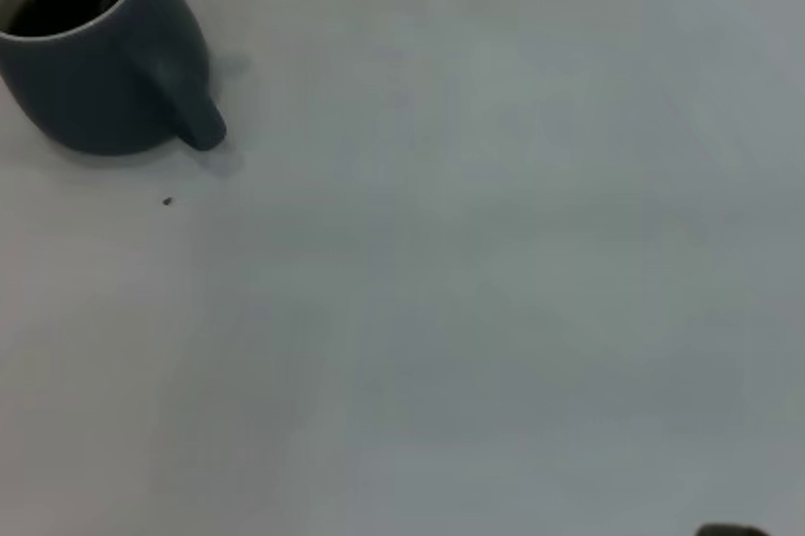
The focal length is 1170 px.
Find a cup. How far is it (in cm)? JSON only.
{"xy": [95, 53], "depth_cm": 54.2}
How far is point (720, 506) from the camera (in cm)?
49.1
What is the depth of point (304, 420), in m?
0.523
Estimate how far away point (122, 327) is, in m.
0.552
